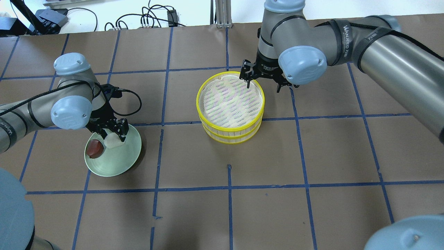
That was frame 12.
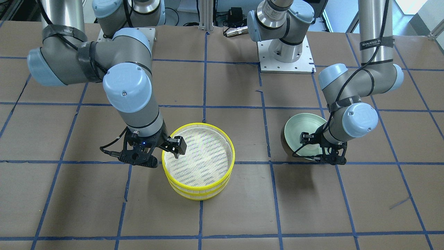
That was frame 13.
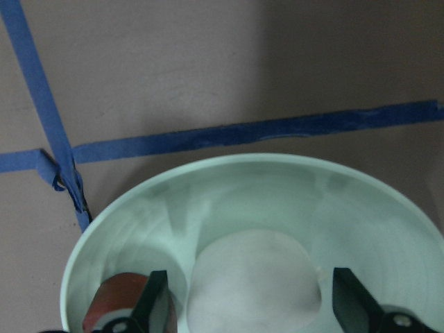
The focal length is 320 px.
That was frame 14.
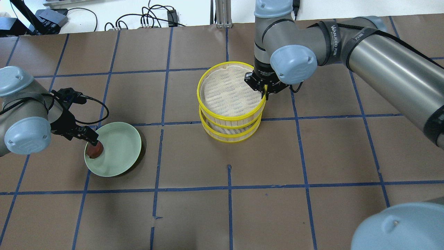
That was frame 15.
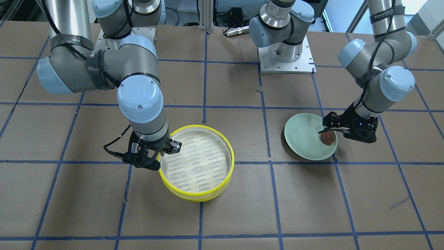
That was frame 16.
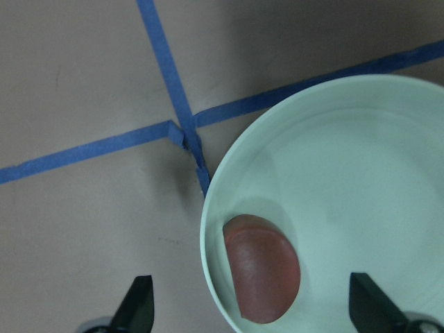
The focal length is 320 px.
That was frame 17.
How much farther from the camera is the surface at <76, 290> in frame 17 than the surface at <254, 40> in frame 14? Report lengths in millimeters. 97 millimeters
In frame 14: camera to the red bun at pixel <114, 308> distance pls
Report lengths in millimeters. Roughly 152 millimeters
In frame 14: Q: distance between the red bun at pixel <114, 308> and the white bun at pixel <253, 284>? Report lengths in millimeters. Roughly 68 millimeters
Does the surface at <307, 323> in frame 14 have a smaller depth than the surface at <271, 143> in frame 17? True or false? True
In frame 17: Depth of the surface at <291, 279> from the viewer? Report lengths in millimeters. Roughly 185 millimeters
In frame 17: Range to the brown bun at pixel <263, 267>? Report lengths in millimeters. Roughly 181 millimeters
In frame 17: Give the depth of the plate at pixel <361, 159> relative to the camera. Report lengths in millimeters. Roughly 206 millimeters
